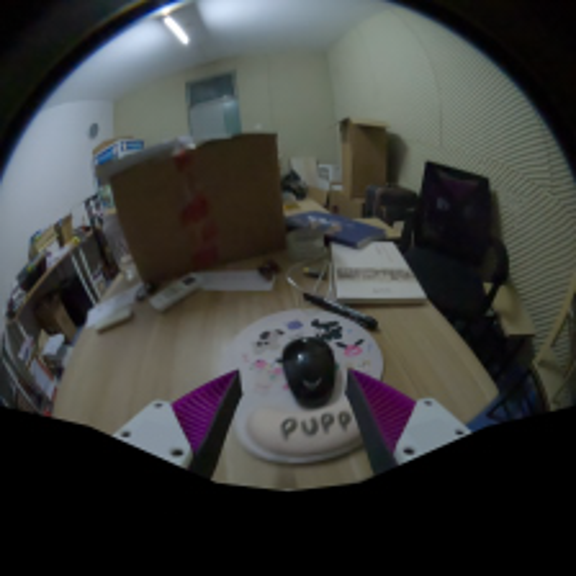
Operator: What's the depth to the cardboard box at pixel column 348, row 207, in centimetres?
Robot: Approximately 211.0 cm.
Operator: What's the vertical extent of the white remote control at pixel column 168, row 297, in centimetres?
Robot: I'd say 1.6 cm.
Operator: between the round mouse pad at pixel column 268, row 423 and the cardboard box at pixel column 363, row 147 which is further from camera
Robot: the cardboard box
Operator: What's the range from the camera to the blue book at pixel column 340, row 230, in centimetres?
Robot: 62.3 cm.
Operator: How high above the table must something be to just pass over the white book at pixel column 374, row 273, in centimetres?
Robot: It reaches 1.6 cm.
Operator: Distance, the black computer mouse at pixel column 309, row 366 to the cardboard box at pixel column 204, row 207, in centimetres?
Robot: Roughly 42.2 cm in a straight line.
